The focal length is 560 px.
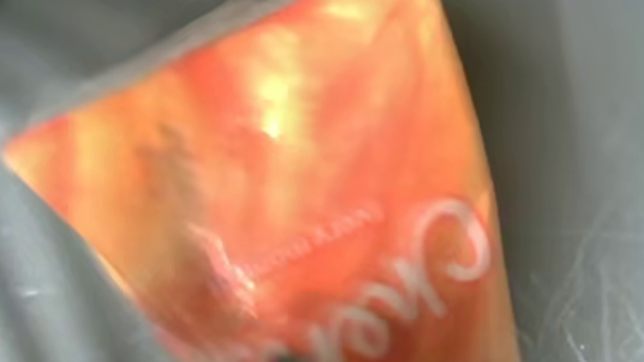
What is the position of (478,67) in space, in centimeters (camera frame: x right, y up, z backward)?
(2.6, 1.9, -9.2)

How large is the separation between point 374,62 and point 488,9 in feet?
0.104

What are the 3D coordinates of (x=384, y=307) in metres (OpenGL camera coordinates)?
(0.008, -0.016, -0.070)

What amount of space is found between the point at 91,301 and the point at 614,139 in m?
0.099

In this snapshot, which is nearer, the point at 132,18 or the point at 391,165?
the point at 391,165

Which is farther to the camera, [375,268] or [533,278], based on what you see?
[533,278]

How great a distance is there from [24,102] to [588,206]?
0.324ft

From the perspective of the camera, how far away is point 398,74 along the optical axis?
7.1 cm

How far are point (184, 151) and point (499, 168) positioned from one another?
0.177 ft

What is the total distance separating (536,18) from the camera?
3.55 inches

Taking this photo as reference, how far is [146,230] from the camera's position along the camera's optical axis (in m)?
0.074

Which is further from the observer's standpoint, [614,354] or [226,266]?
[614,354]

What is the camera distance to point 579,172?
3.71 inches

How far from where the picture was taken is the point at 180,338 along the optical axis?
0.073 m

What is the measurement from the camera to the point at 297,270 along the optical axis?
6.8cm

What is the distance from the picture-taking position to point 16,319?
10.9 centimetres

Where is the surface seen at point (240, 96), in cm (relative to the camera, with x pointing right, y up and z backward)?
(-1.0, 1.0, -6.9)

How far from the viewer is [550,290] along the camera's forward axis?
0.099 meters

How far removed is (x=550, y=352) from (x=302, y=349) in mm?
57

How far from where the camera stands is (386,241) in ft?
0.228

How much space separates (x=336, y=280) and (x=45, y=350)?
0.238ft
